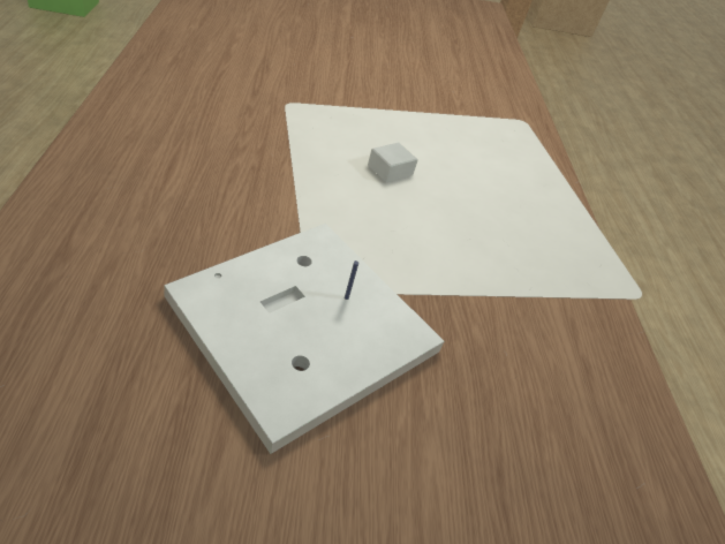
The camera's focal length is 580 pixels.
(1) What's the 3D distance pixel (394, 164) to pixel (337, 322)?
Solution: 25.9 centimeters
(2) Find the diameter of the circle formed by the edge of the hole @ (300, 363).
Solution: 1.6 centimeters
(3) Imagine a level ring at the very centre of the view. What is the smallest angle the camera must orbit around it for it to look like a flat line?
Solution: 44°
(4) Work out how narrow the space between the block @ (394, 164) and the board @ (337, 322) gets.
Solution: 13.3 centimeters
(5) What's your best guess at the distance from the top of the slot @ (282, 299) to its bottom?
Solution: 0.9 centimeters
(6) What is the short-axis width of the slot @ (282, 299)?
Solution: 1.6 centimeters
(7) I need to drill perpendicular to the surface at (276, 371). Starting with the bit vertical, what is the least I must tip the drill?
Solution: 0°
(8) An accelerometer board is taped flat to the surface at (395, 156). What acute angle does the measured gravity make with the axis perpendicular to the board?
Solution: 0°
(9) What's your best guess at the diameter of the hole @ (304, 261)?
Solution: 1.5 centimeters
